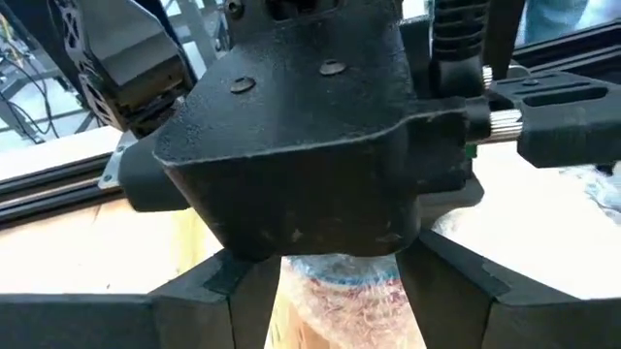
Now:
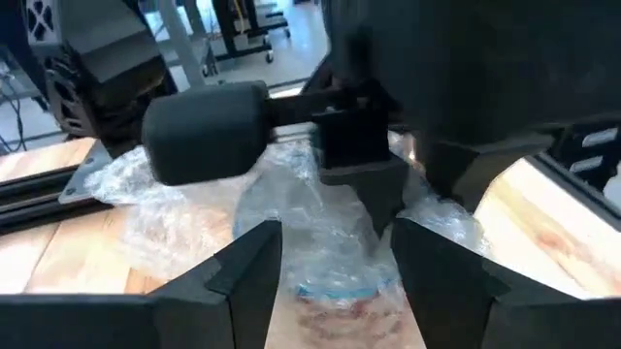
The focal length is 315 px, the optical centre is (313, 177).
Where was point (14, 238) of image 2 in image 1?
[64, 219]
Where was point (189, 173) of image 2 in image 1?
moved
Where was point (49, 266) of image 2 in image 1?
[98, 243]
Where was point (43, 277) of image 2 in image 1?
[94, 253]
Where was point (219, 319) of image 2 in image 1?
on the gripper
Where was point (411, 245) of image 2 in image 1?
on the gripper
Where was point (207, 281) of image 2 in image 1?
on the gripper
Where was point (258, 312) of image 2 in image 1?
on the gripper
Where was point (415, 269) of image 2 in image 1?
on the gripper
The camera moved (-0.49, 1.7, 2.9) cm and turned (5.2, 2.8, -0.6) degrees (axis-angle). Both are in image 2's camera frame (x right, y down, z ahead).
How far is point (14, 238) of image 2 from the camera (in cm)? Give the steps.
Match in image 1: (64, 219)
Lens distortion: small
Without the rotation = (64, 219) rotated by (-5.2, -2.8, 0.6) degrees = (33, 248)
Disparity in x = 33 - 14 = 19 px
Pixels from centre = 33 - 313 = -280 px
Depth = (focal length × move right - pixels from centre × move ahead) / disparity = (315 × (-0.49) - (-280) × 2.9) / 19 = (-154.35 - (-812)) / 19 = 657.65 / 19 = 34.6 cm
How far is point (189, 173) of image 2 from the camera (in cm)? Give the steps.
Match in image 1: it moved, so can't triangulate
Depth ≈ 10.8 cm
